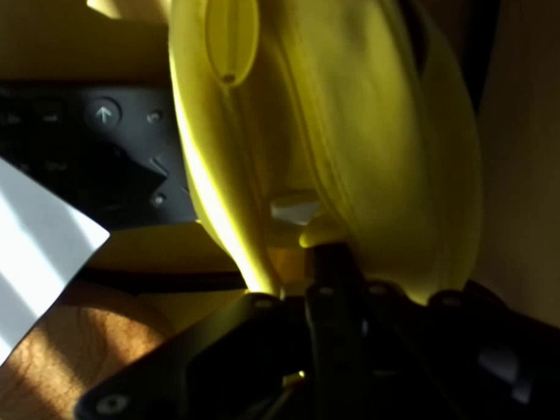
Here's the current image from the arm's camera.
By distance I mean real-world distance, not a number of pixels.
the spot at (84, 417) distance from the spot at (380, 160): 97 mm.
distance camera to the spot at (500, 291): 242 mm.
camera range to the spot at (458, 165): 144 mm.
